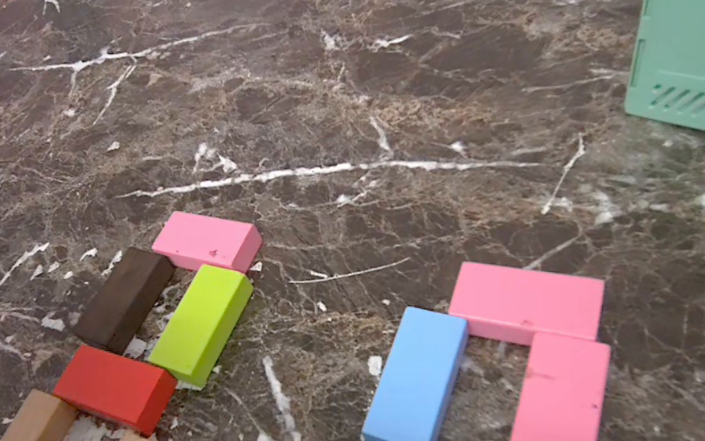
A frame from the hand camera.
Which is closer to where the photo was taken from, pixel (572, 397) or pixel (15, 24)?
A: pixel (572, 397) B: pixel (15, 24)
A

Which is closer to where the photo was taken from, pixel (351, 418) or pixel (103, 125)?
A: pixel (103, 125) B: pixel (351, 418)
B

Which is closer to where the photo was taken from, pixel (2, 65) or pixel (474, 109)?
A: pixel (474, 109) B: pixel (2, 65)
A

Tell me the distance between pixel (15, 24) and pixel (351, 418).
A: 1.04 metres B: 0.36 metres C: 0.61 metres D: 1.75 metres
C

